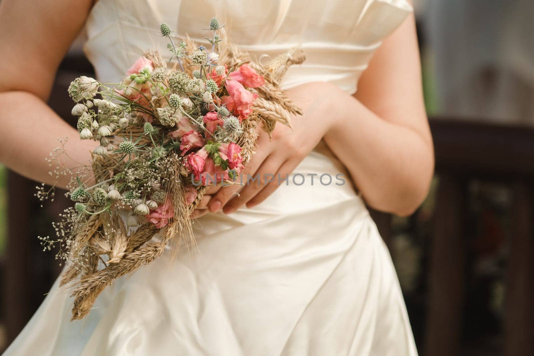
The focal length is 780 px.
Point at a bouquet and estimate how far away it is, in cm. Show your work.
Position in the image: (159, 154)
Edge pixels: (62, 284), (244, 51)
Size in pixels = sqrt((244 - 62)^2 + (284 - 51)^2) = 296 px
Physical size ≈ 32.0 cm
Depth = focal length * physical size / size in pixels = 780 * 32.0 / 296 = 84.3 cm
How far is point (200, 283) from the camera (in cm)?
94.5
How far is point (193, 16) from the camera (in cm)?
94.9
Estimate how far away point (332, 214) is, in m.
1.04
